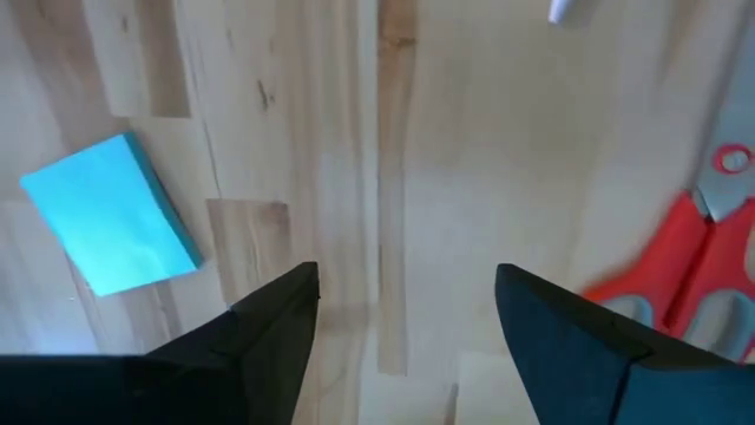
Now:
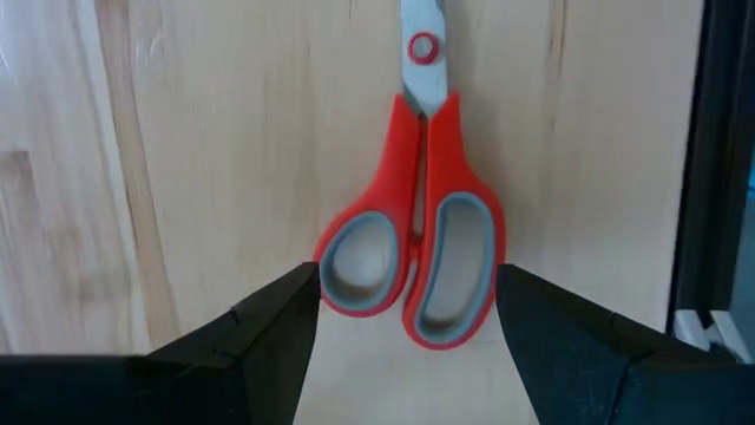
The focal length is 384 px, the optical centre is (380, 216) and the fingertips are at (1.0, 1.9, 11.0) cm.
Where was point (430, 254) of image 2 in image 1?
[682, 335]
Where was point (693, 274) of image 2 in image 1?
out of view
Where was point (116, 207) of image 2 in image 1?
[366, 253]
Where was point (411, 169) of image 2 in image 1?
[685, 264]
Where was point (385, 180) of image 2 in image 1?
[654, 270]
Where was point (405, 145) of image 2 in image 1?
[684, 243]
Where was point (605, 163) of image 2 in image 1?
out of view
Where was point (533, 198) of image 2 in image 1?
out of view
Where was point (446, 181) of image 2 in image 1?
[720, 279]
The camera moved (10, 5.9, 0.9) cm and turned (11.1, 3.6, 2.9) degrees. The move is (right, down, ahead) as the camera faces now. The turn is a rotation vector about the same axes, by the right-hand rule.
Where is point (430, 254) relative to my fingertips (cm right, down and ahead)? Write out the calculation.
Match in image 1: (682, 335)
Lens distortion: small
Without the rotation = (682, 335) rotated by (-11.1, -3.6, -2.9) degrees = (674, 399)
Disparity in x = 674 - 430 = 244 px
Pixels from centre = 674 - 380 = 294 px
Depth = (focal length · move right - pixels from centre · move ahead) / disparity = (384 · 10 - 294 · 0.9) / 244 = (3840 - 264.6) / 244 = 3575.4 / 244 = 14.7 cm
Right of the camera = (x - centre x) · depth / focal length = (430 - 380) · 14.7 / 384 = 1.9 cm
Down from the camera = (y - centre y) · depth / focal length = (254 - 216) · 14.7 / 384 = 1.5 cm
Offset = (right, down, depth) - fingertips = (1.9, 1.5, 14.7) - (1.0, 1.9, 11.0) = (0.9, -0.4, 3.7) cm
Between the fingers? no
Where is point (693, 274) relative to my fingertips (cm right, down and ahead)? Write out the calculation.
Match in image 1: out of view, so can't triangulate
Depth ≈ 14.4 cm
Right of the camera ≈ 11.9 cm
Down from the camera ≈ 2.2 cm
Offset = (right, down, depth) - fingertips = (11.9, 2.2, 14.4) - (1.0, 1.9, 11.0) = (10.9, 0.3, 3.4) cm
Between the fingers? no
